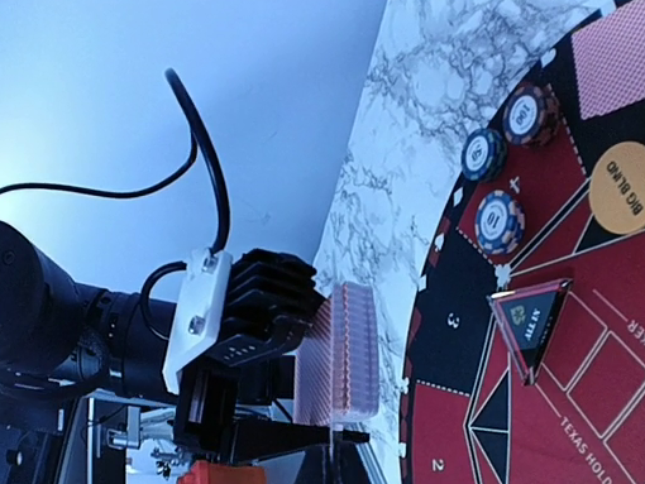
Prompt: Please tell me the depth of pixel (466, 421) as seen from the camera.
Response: The camera is 28.6 centimetres from pixel (466, 421).

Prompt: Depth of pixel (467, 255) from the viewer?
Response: I'd estimate 32.2 centimetres.

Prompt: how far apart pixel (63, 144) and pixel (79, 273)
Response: That's roughly 23.9 centimetres.

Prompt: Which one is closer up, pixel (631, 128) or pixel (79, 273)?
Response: The nearer one is pixel (631, 128).

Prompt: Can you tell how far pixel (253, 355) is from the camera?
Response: I'd estimate 15.6 centimetres.

